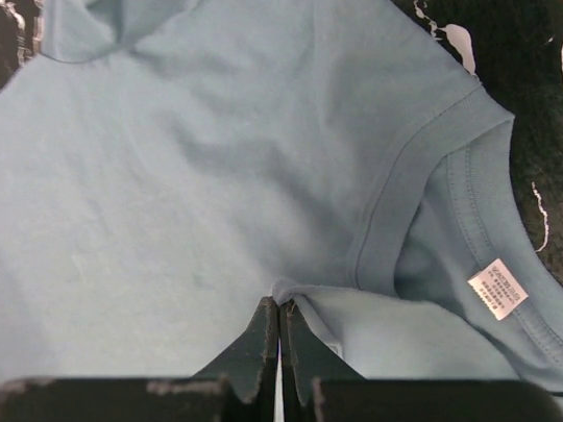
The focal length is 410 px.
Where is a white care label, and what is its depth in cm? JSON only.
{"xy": [495, 286], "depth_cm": 20.5}
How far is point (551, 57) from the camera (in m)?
0.183
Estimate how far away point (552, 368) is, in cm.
21.9
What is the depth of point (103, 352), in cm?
36.8
